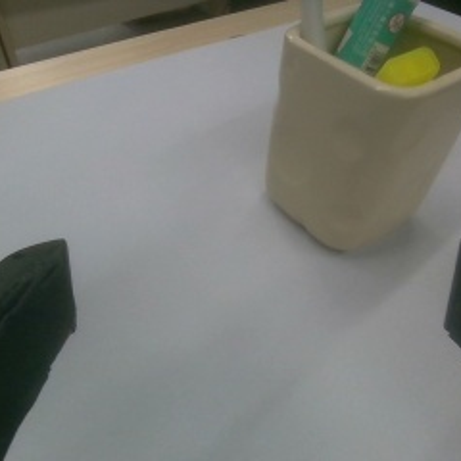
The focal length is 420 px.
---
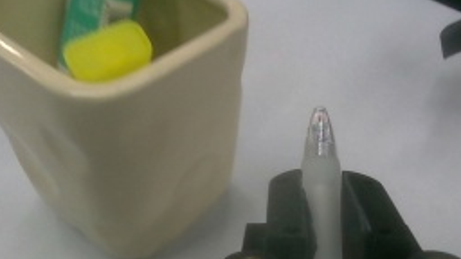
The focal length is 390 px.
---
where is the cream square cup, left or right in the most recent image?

left

